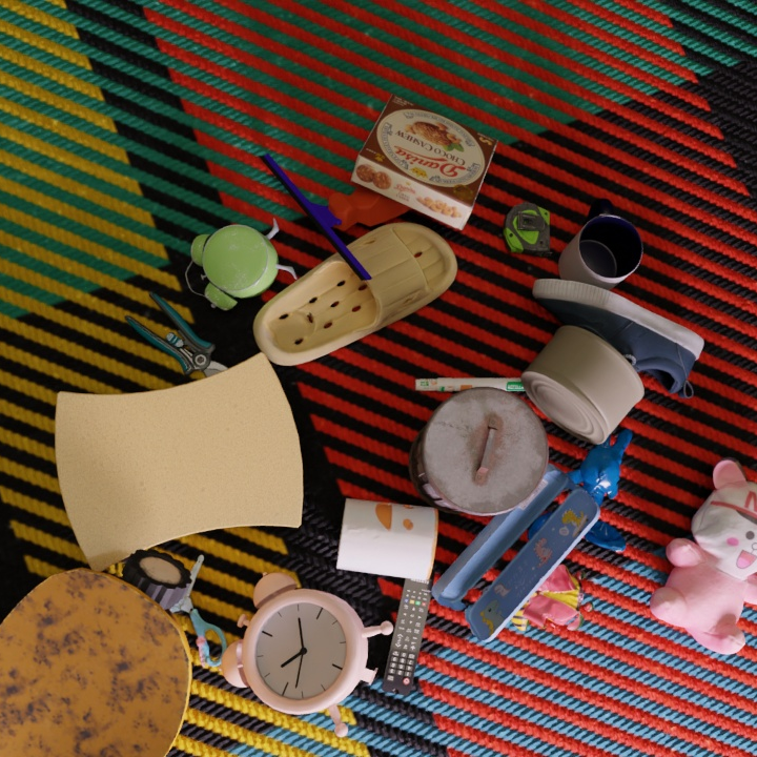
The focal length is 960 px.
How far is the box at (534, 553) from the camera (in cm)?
108.6
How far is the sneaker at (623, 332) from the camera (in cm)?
117.3
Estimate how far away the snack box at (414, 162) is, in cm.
115.4
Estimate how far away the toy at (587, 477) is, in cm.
114.9
